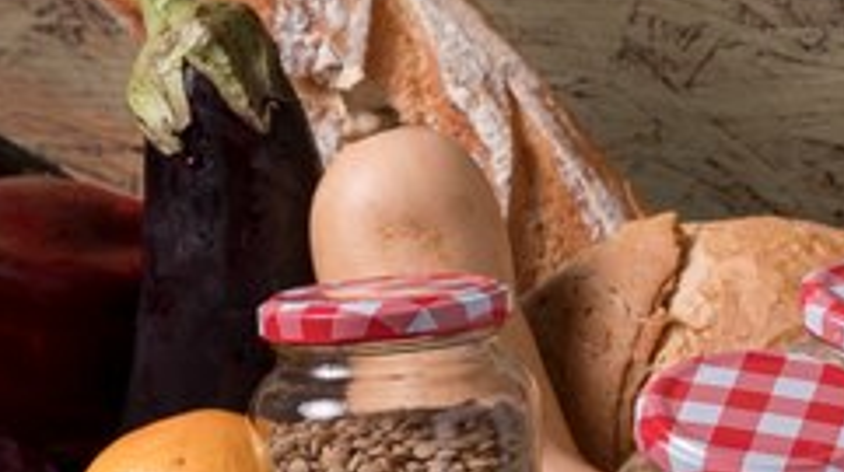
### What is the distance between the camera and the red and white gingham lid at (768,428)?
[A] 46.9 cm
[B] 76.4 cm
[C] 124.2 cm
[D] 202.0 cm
[C]

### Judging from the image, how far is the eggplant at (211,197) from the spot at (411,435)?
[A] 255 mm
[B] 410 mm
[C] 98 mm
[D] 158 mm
[D]

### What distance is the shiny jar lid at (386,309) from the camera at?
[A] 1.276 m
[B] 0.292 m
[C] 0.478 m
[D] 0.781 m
[A]

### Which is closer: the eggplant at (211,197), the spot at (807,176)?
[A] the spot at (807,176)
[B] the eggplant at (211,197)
[B]

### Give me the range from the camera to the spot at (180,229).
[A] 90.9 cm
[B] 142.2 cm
[B]

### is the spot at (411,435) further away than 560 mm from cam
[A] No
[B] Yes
[B]

